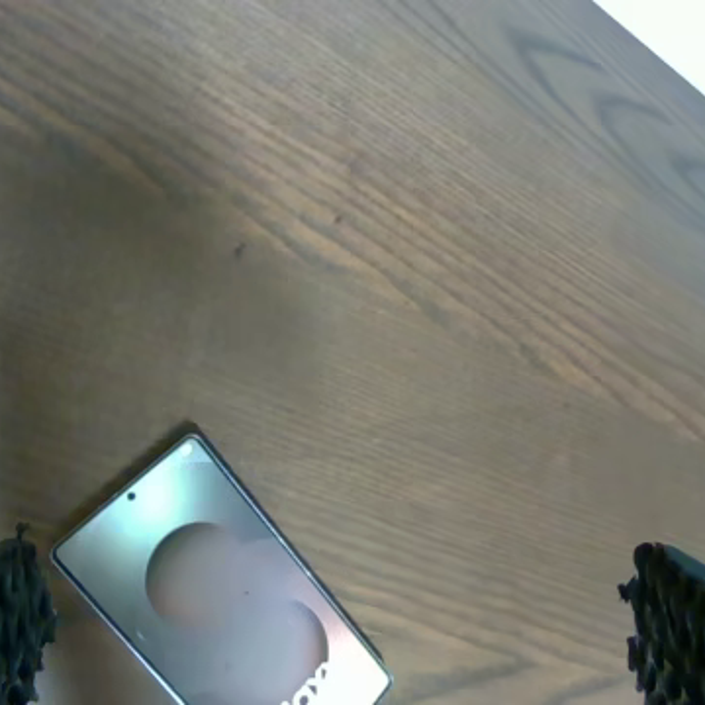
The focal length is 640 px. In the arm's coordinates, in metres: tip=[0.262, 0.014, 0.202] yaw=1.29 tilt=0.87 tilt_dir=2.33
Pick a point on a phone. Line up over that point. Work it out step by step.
Phone: pixel (183, 564)
Spot straight below the gripper: (96, 540)
Offset right in the image ≈ 0.038 m
Offset up in the image ≈ -0.011 m
Image right, in the arm's axes = (cos(yaw), sin(yaw)) = (cos(1.29), sin(1.29)) = (0.277, 0.961)
Image up, in the arm's axes = (-sin(yaw), cos(yaw)) = (-0.961, 0.277)
Move = offset right · image right + offset up · image up = 0.038 · (0.277, 0.961) + (-0.011) · (-0.961, 0.277) = (0.021, 0.033) m
Goal = tip + move = (0.262, 0.014) + (0.021, 0.033) = (0.283, 0.047) m
Length of the move = √(0.021² + 0.033²) = 0.039 m
Lined up before the move (within 0.02 m)? 0.039 ≥ 0.02, so no
